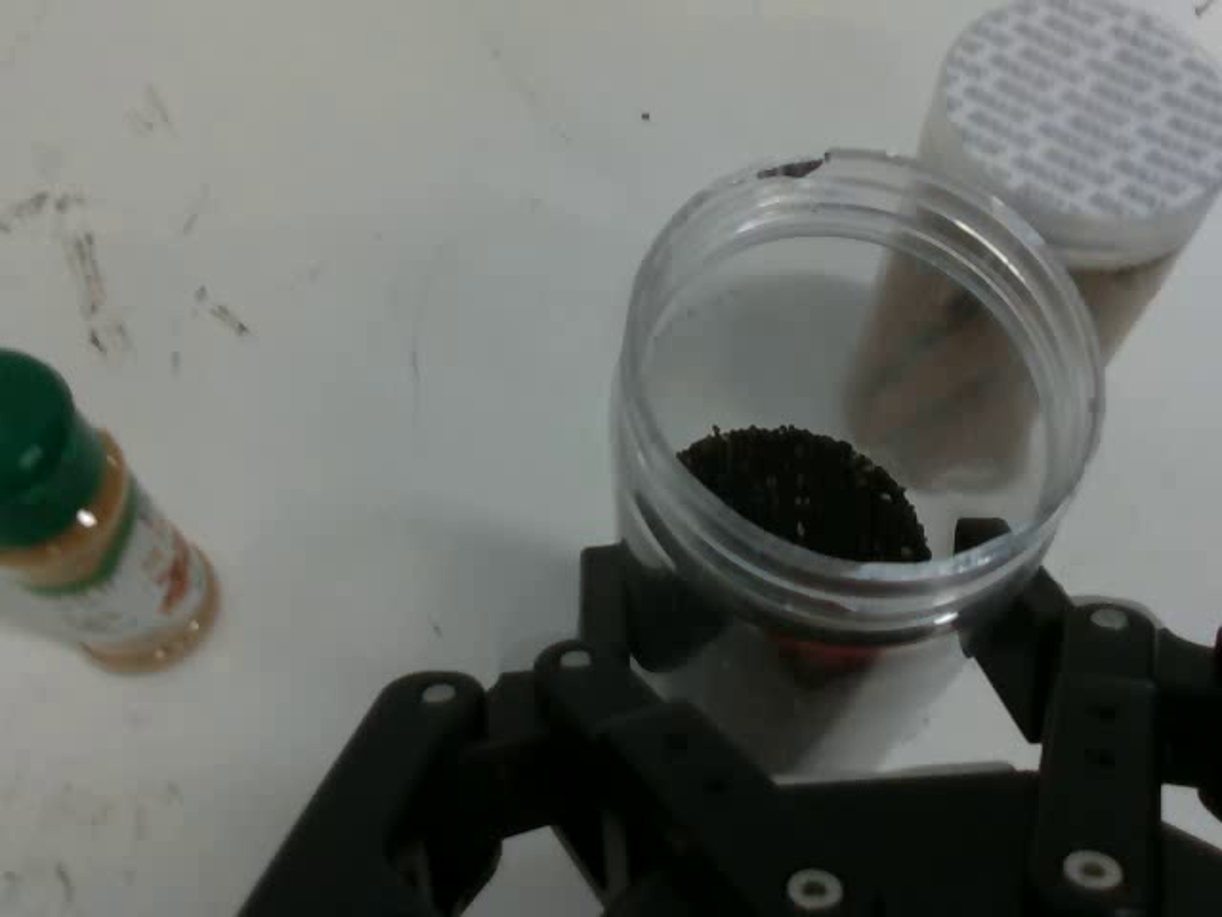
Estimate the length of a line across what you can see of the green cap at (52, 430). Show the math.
Physical size: about 3.5 cm
Opposite edges: (52, 369), (52, 535)
Size in pixels = 535 - 369 = 166 px
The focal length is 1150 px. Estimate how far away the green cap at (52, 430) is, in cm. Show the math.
Distance = focal length * physical size / size in pixels = 1150 * 3.5 / 166 = 24.2 cm
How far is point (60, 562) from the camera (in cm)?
25.1
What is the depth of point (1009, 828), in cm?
10.9
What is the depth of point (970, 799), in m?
0.113
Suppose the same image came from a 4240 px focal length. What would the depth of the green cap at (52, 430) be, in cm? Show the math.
Distance = focal length * physical size / size in pixels = 4240 * 3.5 / 166 = 89.4 cm
